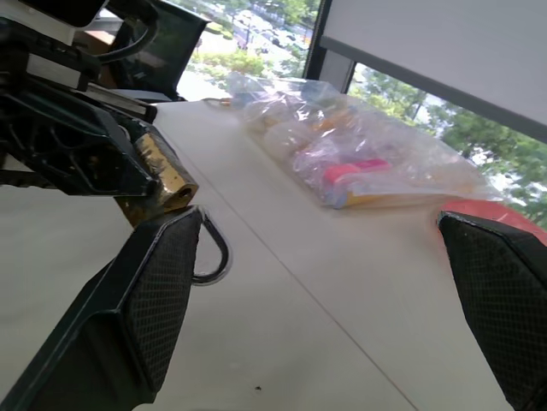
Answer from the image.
The point at <143, 143> lies at roughly 10.3 centimetres from the camera.
The distance between the lens and the point at <365, 139> is 50.6 centimetres.
Behind the point at <75, 153>, at a greater camera distance, sits the point at <261, 131>, by 42.9 centimetres.
Seen from the camera, the point at <474, 241> lies at a depth of 8.2 centimetres.
